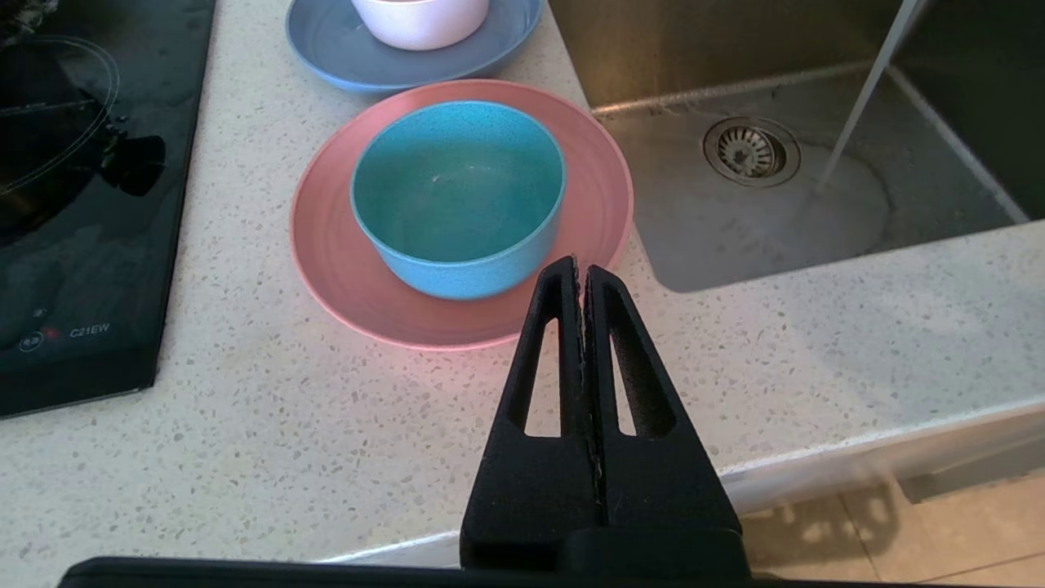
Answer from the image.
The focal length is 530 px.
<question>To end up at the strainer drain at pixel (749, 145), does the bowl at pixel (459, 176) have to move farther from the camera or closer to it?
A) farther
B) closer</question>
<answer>A</answer>
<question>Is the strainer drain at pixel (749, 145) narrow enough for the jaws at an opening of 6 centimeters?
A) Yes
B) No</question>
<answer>B</answer>
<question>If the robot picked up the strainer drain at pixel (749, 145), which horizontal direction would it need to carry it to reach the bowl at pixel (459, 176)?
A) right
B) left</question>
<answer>B</answer>
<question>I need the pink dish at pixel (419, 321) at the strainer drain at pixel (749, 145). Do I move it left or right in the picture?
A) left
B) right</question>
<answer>B</answer>
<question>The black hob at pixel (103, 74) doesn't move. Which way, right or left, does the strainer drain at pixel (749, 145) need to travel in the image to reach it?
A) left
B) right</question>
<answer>A</answer>
